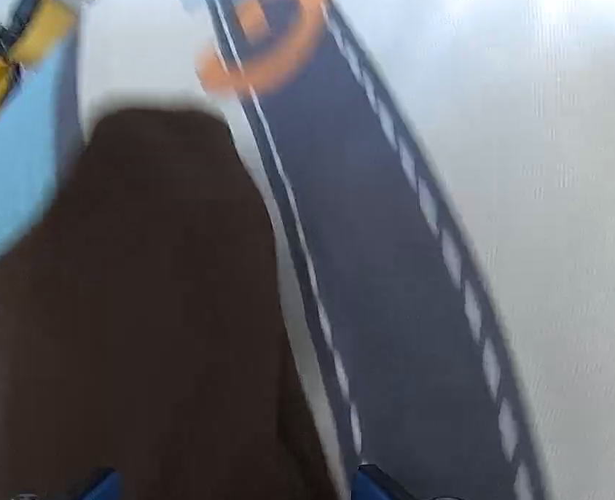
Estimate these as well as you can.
Question: distance camera point (473,30)
Reply in plain English.
Answer: The camera is separated from point (473,30) by 17.8 centimetres.

Question: How far is point (548,299) from me, looking through this camera? Reply in plain English.
Answer: Seen from the camera, point (548,299) lies at a depth of 13.6 centimetres.

Question: Judging from the image, how far is point (480,300) from point (103,45)? Reply in plain English.
Answer: Straight-line distance, point (480,300) to point (103,45): 32.9 centimetres.

Question: camera to point (452,49) distance pls
Reply in plain English.
Answer: Point (452,49) has a depth from the camera of 18.0 centimetres.

Question: i need the depth for point (103,45)
Reply in plain English.
Answer: The estimated depth of point (103,45) from the camera is 35.7 centimetres.

